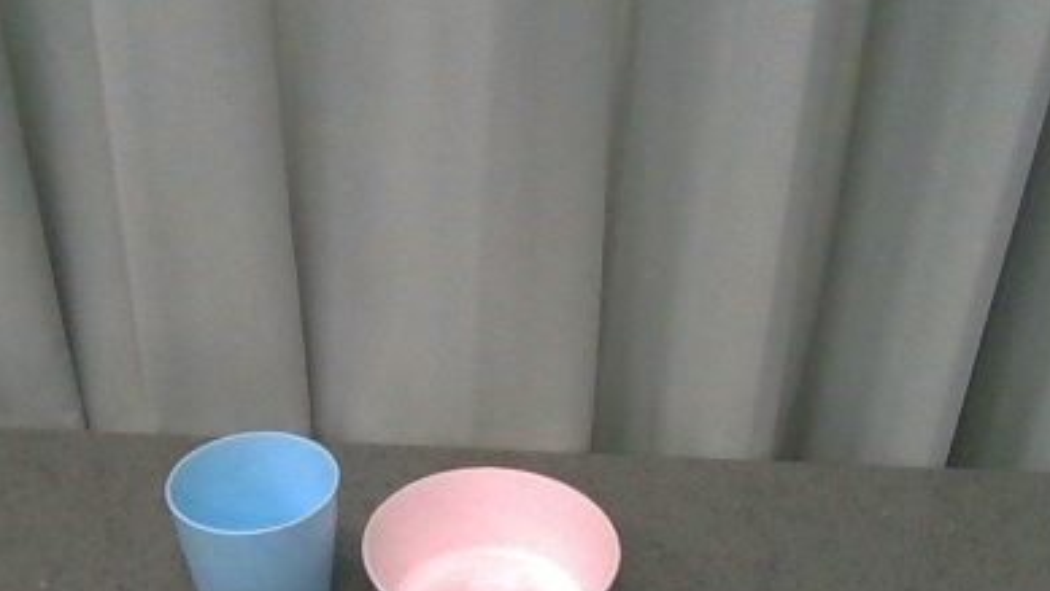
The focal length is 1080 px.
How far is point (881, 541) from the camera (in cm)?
57.6
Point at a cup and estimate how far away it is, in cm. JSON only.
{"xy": [252, 500], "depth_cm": 52.1}
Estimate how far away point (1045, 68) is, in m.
0.512
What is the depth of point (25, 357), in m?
0.644
